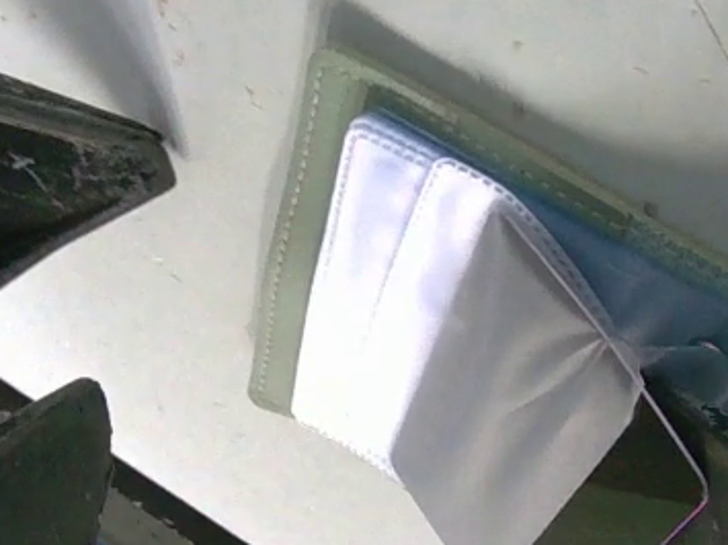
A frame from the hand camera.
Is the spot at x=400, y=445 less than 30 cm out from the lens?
yes
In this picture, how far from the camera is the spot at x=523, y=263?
approx. 14.2 cm
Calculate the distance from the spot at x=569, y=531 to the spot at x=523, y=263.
approx. 4.5 cm
